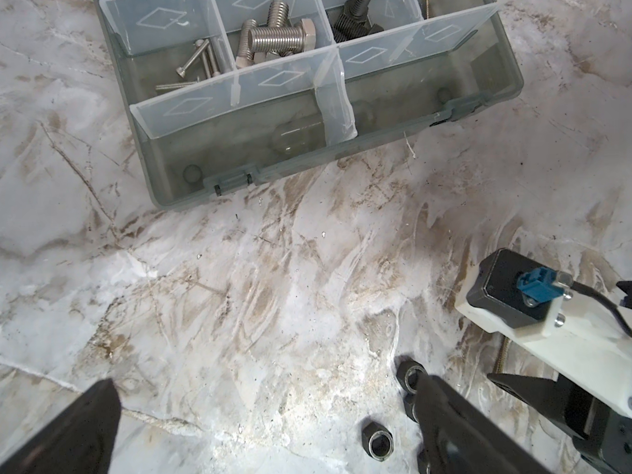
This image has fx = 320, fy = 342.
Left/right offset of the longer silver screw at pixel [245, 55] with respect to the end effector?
left: 1.5 cm

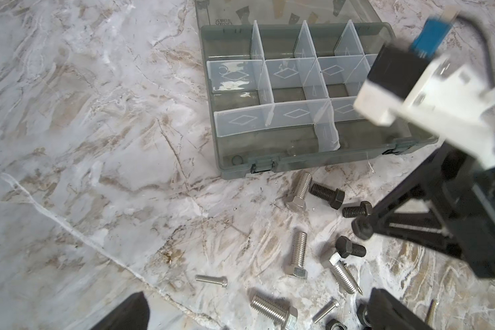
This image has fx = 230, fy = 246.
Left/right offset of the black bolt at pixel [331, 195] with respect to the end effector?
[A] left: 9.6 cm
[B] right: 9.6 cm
B

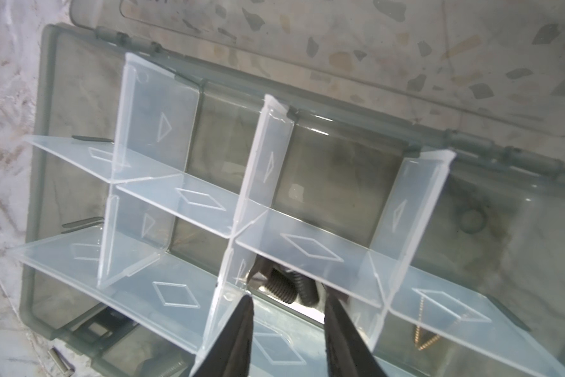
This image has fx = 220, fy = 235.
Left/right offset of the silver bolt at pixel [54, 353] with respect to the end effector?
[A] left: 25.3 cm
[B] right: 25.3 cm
A

